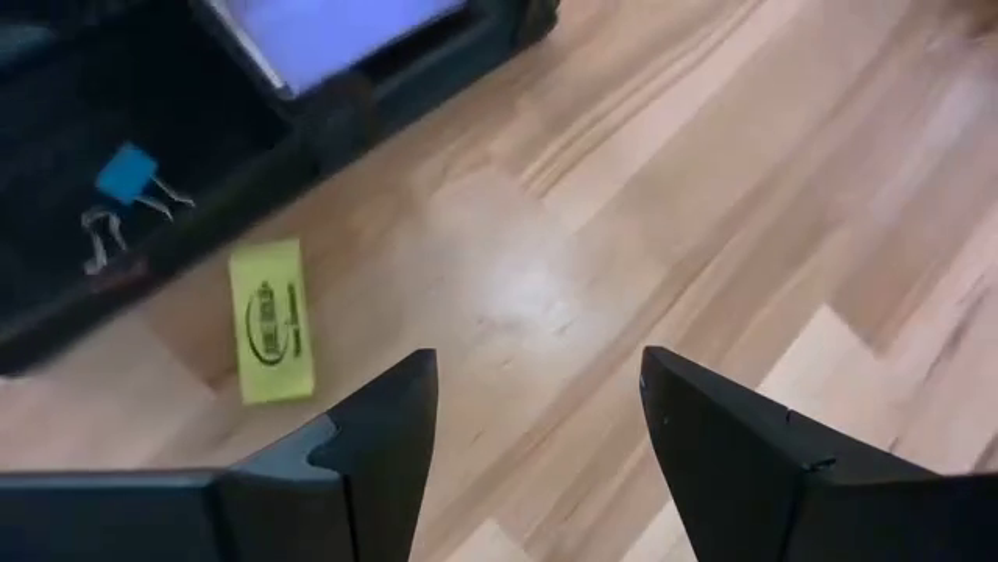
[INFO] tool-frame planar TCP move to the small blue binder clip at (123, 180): 12.5 cm left and 3.4 cm up
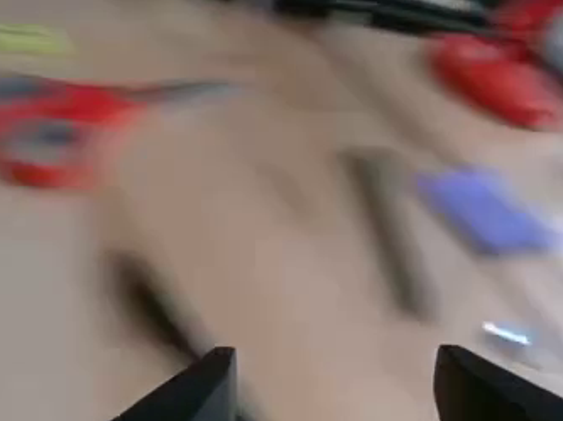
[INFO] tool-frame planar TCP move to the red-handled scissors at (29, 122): 13.0 cm left and 3.4 cm up
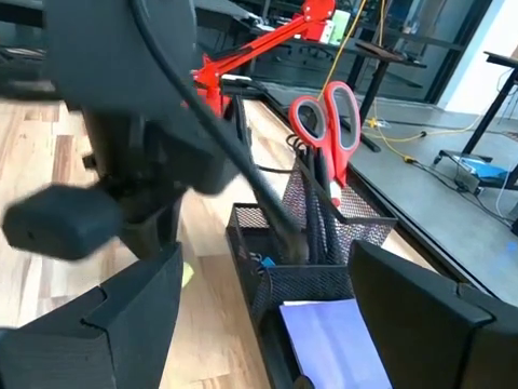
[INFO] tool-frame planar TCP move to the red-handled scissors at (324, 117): 6.6 cm right and 1.1 cm up
